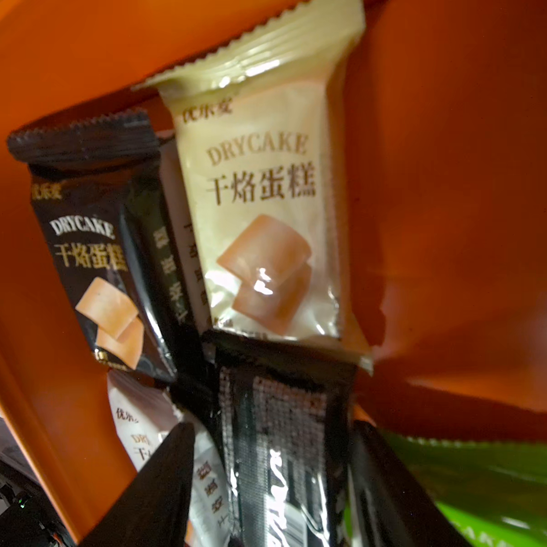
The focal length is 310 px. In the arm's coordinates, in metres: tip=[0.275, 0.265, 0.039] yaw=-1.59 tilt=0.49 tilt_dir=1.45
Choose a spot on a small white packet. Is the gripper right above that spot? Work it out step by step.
Small white packet: at (138, 426)
Spot straight below the gripper: (269, 442)
Error right in the picture: about -0.051 m
Error up in the picture: about -0.013 m, after correcting for the viewing angle (in raw pixels, the point is above the landing spot)
Picture right, in the arm's axes = (cos(yaw), sin(yaw)) = (cos(-1.59), sin(-1.59)) = (-0.019, -1.000)
Picture up, in the arm's axes = (-sin(yaw), cos(yaw)) = (1.000, -0.019)
Move = error right * picture right + error up * picture up = -0.051 * (-0.019, -1.000) + (-0.013) * (1.000, -0.019) = (-0.012, 0.051) m
Goal = tip + move = (0.275, 0.265) + (-0.012, 0.051) = (0.263, 0.316) m
Length of the move = sqrt((-0.012)^2 + 0.051^2) = 0.052 m
Lined up (within 0.02 m)? 0.052 >= 0.02, so no
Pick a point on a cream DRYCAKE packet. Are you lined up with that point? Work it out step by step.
Cream DRYCAKE packet: at (262, 213)
Spot straight below the gripper: (269, 442)
Error right in the picture: about -0.007 m
Error up in the picture: about 0.065 m
Picture right, in the arm's axes = (cos(yaw), sin(yaw)) = (cos(-1.59), sin(-1.59)) = (-0.019, -1.000)
Picture up, in the arm's axes = (-sin(yaw), cos(yaw)) = (1.000, -0.019)
Move = error right * picture right + error up * picture up = -0.007 * (-0.019, -1.000) + 0.065 * (1.000, -0.019) = (0.065, 0.006) m
Goal = tip + move = (0.275, 0.265) + (0.065, 0.006) = (0.340, 0.271) m
Length of the move = sqrt(0.065^2 + 0.006^2) = 0.065 m
Lined up (within 0.02 m)? 0.065 >= 0.02, so no
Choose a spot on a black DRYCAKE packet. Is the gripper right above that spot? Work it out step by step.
Black DRYCAKE packet: at (91, 245)
Spot straight below the gripper: (269, 442)
Error right in the picture: about -0.054 m
Error up in the picture: about 0.054 m
Picture right, in the arm's axes = (cos(yaw), sin(yaw)) = (cos(-1.59), sin(-1.59)) = (-0.019, -1.000)
Picture up, in the arm's axes = (-sin(yaw), cos(yaw)) = (1.000, -0.019)
Move = error right * picture right + error up * picture up = -0.054 * (-0.019, -1.000) + 0.054 * (1.000, -0.019) = (0.055, 0.053) m
Goal = tip + move = (0.275, 0.265) + (0.055, 0.053) = (0.330, 0.318) m
Length of the move = sqrt(0.055^2 + 0.053^2) = 0.076 m
Lined up (within 0.02 m)? 0.076 >= 0.02, so no
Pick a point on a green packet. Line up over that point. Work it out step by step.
Green packet: at (499, 487)
Spot straight below the gripper: (269, 442)
Error right in the picture: about 0.059 m
Error up in the picture: about 0.004 m
Picture right, in the arm's axes = (cos(yaw), sin(yaw)) = (cos(-1.59), sin(-1.59)) = (-0.019, -1.000)
Picture up, in the arm's axes = (-sin(yaw), cos(yaw)) = (1.000, -0.019)
Move = error right * picture right + error up * picture up = 0.059 * (-0.019, -1.000) + 0.004 * (1.000, -0.019) = (0.003, -0.059) m
Goal = tip + move = (0.275, 0.265) + (0.003, -0.059) = (0.278, 0.206) m
Length of the move = sqrt(0.003^2 + (-0.059)^2) = 0.059 m
Lined up before the move (within 0.02 m)? 0.059 >= 0.02, so no
